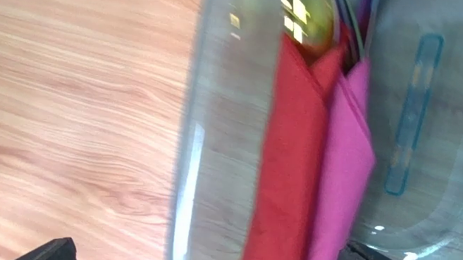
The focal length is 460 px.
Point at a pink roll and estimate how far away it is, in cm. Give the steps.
Position in the image: (347, 177)
Edges: (320, 183), (364, 194)
Apparent span = √((364 - 320)² + (194 - 183)²) = 45 px
Actual span ≈ 2.9 cm
Depth = focal length × actual span / apparent span = 460 × 2.9 / 45 = 29.6 cm
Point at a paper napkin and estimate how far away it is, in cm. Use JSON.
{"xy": [284, 177], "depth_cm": 29.9}
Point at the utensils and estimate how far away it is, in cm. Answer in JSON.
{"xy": [310, 8], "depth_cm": 27.7}
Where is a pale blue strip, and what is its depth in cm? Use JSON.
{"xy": [408, 113], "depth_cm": 30.3}
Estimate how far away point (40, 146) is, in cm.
41.6
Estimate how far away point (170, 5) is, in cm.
35.5
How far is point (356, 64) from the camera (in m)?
0.289
